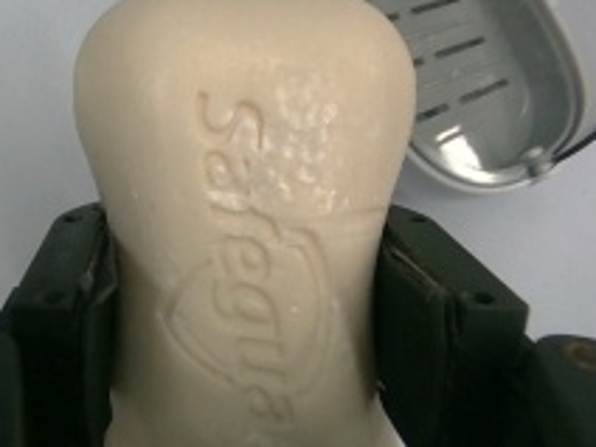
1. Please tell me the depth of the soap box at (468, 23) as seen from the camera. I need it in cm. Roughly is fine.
21 cm.
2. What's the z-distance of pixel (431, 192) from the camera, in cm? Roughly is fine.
24 cm.
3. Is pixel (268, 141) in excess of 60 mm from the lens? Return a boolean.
True
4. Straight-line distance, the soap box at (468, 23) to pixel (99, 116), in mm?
166 mm.
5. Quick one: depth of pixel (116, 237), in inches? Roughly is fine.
3 in.
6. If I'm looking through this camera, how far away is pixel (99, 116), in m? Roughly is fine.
0.08 m.
